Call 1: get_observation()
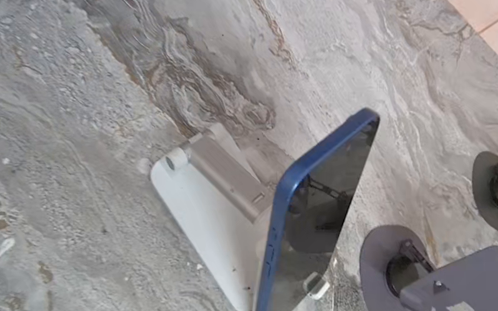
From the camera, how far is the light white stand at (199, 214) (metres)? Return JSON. {"answer_m": 0.276}
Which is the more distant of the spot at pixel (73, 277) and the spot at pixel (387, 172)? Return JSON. {"answer": "spot at pixel (387, 172)"}
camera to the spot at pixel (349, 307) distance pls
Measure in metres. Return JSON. {"answer_m": 0.318}
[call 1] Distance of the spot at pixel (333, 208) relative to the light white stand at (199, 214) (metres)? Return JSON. {"answer_m": 0.094}
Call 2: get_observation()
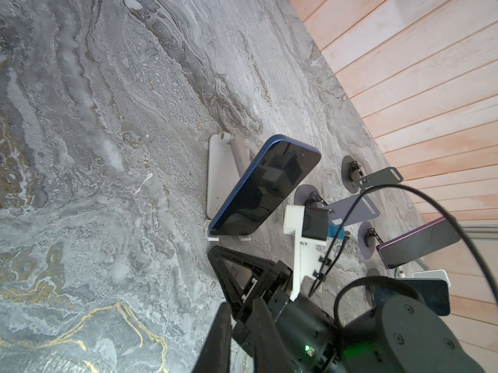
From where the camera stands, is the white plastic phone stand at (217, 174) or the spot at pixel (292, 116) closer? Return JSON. {"answer": "white plastic phone stand at (217, 174)"}
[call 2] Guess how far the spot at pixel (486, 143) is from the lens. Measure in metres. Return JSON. {"answer_m": 0.540}
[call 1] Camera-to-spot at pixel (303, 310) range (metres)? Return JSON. {"answer_m": 0.300}
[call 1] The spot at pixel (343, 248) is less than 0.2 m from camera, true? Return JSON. {"answer": false}
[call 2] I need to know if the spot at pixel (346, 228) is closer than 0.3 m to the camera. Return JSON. {"answer": false}
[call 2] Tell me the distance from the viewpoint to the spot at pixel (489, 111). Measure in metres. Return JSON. {"answer_m": 0.489}
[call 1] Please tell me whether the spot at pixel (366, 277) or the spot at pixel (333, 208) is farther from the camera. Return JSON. {"answer": "spot at pixel (366, 277)"}
